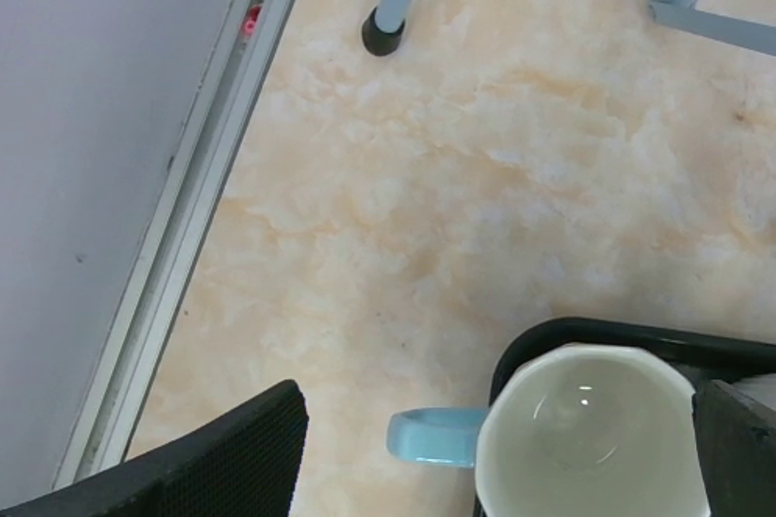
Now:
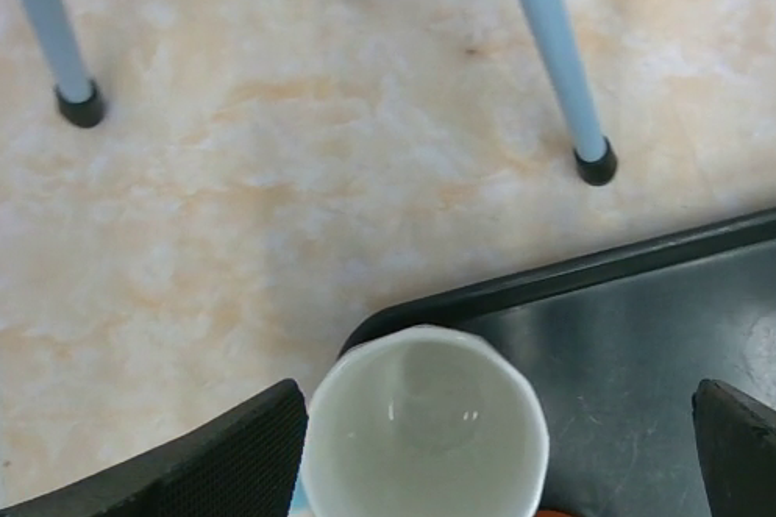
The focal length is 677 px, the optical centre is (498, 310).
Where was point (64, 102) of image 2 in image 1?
[372, 27]
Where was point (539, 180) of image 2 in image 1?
[754, 258]
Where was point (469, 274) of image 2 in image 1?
[654, 316]
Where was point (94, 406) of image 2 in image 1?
[277, 295]
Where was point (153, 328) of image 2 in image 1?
[356, 249]
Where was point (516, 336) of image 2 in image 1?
hidden
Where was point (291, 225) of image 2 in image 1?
[512, 208]
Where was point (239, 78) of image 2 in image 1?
[522, 62]
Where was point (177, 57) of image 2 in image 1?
[476, 23]
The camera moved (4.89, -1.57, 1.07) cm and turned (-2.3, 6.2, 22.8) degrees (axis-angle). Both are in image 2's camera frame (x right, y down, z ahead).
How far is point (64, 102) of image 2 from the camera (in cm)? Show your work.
Same point in image 1: (372, 27)
Lens distortion: small
Without the rotation = (372, 27) rotated by (2.3, -6.2, -22.8) degrees = (181, 75)
Parallax in x = 181 - 64 = 117 px
Pixels from centre = 181 - 498 = -317 px
Depth = (focal length * move right - pixels from centre * move ahead) / parallax = (677 * 4.89 - (-317) * 1.07) / 117 = (3310.53 - (-339.19)) / 117 = 3649.72 / 117 = 31.2 cm
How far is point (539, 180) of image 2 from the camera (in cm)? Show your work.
Same point in image 1: (754, 258)
Lens distortion: small
Without the rotation = (754, 258) rotated by (2.3, -6.2, -22.8) degrees = (633, 155)
Parallax in x = 633 - 539 = 94 px
Pixels from centre = 633 - 498 = 135 px
Depth = (focal length * move right - pixels from centre * move ahead) / parallax = (677 * 4.89 - 135 * 1.07) / 94 = (3310.53 - 144.45) / 94 = 3166.08 / 94 = 33.7 cm
